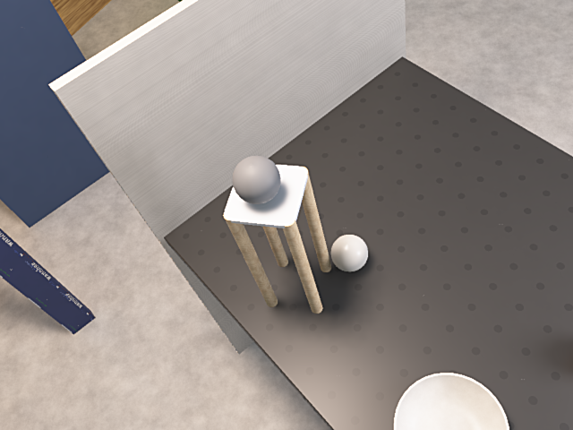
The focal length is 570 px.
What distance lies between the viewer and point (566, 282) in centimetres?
95.7

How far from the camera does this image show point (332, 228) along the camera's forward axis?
110.4 cm

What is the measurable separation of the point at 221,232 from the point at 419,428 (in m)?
0.522

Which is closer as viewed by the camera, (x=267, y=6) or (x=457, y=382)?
(x=457, y=382)

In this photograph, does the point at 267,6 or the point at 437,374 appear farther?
the point at 267,6

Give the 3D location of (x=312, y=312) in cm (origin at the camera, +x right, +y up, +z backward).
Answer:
(4.7, -17.1, -101.3)

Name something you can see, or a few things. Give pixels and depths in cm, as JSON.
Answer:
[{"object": "ball", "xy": [349, 253], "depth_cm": 99.6}]

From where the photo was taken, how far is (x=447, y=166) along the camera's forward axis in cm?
113.7

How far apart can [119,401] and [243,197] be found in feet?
3.741

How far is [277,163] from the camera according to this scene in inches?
48.12

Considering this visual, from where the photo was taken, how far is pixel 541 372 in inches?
34.82

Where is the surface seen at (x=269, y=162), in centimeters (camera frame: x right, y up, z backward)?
(-2.3, 7.0, -77.3)

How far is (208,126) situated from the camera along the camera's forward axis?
1.067m

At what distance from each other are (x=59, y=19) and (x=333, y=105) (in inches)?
37.99

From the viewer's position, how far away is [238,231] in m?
0.829

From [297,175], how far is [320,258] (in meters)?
0.236

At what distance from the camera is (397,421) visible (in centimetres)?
85.3
